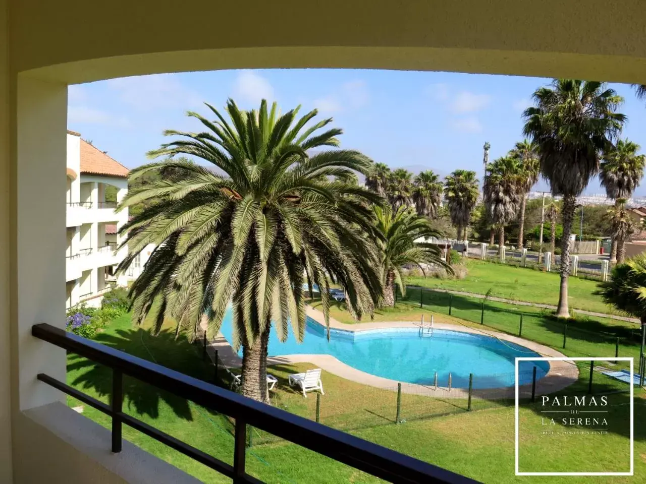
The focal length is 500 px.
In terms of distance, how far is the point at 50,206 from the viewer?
2.44 meters

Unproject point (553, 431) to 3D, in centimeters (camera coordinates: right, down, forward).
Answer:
(453, 373, 981)

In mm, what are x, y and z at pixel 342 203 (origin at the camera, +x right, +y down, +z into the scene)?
(340, -677, 8766)

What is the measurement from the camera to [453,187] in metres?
36.9

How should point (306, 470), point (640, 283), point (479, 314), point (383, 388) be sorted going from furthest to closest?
point (479, 314)
point (640, 283)
point (383, 388)
point (306, 470)

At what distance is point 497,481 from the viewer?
7832 millimetres

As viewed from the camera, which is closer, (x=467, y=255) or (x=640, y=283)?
(x=640, y=283)

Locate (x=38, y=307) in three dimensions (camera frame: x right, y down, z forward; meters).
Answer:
(-1.37, 0.32, 2.41)

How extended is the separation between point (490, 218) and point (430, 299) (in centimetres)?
1565

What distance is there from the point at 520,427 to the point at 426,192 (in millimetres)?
30832

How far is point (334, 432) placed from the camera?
1.18 metres

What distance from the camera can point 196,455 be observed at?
1.49 metres

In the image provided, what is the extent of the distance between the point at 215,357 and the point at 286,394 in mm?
2683

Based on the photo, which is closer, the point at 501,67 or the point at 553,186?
the point at 501,67

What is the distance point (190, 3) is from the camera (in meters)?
1.63

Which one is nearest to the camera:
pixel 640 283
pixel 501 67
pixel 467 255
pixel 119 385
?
pixel 501 67

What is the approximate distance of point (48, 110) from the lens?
2.39 metres

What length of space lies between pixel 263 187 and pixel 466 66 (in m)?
7.26

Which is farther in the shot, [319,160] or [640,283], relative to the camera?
[640,283]

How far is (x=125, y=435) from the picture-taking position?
345 inches

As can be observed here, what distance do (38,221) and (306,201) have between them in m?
6.57

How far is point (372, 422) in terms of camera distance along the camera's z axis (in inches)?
386

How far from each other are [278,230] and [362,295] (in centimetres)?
184
